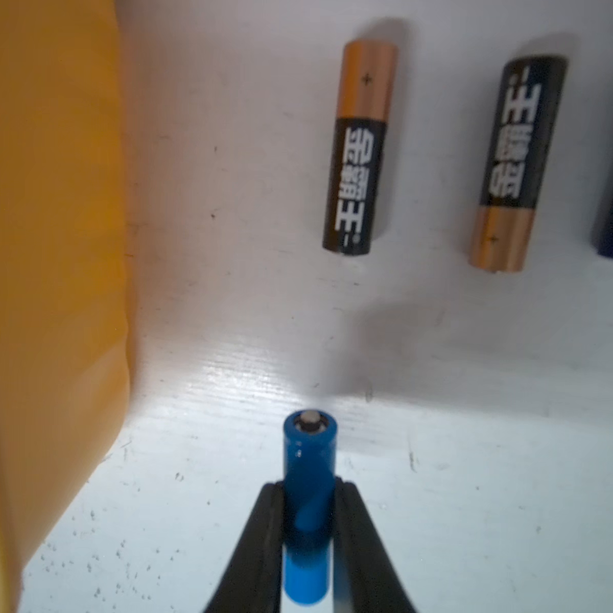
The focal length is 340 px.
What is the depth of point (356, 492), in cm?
8.7
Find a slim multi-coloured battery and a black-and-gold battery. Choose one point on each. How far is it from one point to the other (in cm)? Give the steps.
Slim multi-coloured battery: at (362, 90), depth ≈ 8.2 cm
Black-and-gold battery: at (533, 77), depth ≈ 7.9 cm
Difference across the image ≈ 3.9 cm
Depth difference = 8.2 − 7.9 = 0.3 cm
Straight-line distance = √(difference across the image² + depth difference²) = √(3.9² + 0.3²) = 3.9 cm
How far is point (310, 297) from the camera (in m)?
0.11
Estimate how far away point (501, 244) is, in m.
0.09
